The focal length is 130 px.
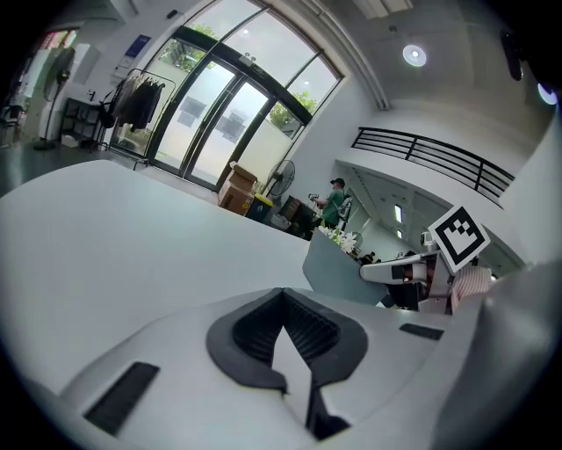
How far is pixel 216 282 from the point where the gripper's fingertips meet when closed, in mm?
151

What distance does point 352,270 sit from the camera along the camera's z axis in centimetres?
21.4

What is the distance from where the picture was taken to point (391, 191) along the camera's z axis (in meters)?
3.015

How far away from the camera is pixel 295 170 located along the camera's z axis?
9.722 ft

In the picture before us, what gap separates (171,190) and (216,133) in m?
2.630

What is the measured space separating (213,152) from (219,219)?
2668 mm

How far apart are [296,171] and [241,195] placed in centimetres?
151.3

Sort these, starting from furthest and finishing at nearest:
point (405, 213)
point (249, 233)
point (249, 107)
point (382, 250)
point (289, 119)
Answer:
point (382, 250)
point (405, 213)
point (289, 119)
point (249, 107)
point (249, 233)

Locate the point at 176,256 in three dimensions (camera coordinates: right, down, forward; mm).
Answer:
(-176, 52, 185)

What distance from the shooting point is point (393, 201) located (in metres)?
3.355

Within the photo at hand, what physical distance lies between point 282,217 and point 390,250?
586.6cm

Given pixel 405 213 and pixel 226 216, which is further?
pixel 405 213

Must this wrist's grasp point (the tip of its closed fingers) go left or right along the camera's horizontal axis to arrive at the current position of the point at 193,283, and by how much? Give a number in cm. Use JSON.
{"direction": "left", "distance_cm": 13.9}

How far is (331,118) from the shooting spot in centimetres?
259.4

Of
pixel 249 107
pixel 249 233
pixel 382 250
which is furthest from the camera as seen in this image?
pixel 382 250

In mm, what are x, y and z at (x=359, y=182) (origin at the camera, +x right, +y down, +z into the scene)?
(2698, -1472, 4098)

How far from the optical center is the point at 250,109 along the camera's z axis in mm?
2142

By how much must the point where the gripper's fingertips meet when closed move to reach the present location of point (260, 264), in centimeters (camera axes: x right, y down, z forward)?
(-5.9, 4.4, 20.2)

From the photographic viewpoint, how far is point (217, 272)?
0.217m

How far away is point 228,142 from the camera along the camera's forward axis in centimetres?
233.0

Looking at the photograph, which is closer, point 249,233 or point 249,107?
point 249,233

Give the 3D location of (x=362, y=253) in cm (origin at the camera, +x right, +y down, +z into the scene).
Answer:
(410.6, 145.9, 608.5)

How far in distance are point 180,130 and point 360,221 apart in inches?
272.19

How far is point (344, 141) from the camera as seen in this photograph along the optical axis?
120.41 inches

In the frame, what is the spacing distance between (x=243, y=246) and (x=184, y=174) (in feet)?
9.291

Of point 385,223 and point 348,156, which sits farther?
point 385,223

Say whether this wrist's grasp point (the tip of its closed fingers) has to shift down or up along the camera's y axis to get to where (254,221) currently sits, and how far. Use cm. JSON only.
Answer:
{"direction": "up", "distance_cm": 6.6}
